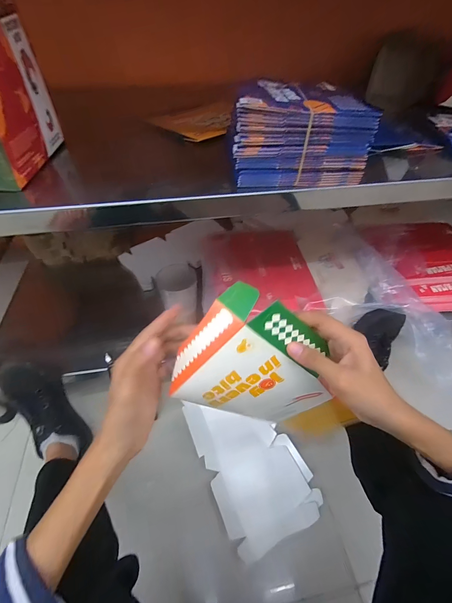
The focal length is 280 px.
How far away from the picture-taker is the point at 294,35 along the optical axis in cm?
55.5

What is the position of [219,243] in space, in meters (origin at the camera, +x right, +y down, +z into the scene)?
(-0.018, -0.153, 0.740)

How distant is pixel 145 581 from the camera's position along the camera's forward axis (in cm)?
43.3

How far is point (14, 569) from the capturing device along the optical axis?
20.0cm

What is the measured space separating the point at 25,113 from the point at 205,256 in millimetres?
412

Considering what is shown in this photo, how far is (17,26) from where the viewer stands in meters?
0.342

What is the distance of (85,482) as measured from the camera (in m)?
0.218

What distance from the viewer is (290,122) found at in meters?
0.325

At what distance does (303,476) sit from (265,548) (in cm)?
13.6

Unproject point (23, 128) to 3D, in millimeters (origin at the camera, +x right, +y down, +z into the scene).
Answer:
(-247, -211, 343)

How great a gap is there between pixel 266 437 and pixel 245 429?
0.155 feet

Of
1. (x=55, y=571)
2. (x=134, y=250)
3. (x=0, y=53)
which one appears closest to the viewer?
(x=55, y=571)

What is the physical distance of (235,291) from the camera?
0.863 feet

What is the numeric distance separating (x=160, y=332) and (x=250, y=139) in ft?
0.815

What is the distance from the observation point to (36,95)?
37.4 centimetres

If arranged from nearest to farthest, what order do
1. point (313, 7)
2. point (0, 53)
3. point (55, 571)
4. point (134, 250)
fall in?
point (55, 571) → point (0, 53) → point (313, 7) → point (134, 250)

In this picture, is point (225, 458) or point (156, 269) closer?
point (225, 458)

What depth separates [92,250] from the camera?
0.799m

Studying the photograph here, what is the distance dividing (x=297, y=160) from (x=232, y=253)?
362mm

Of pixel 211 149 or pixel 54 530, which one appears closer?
pixel 54 530

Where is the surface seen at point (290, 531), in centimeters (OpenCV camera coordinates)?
(11.3, 40.4, 49.6)

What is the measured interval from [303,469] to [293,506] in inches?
2.57

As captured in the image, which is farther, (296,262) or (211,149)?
(296,262)
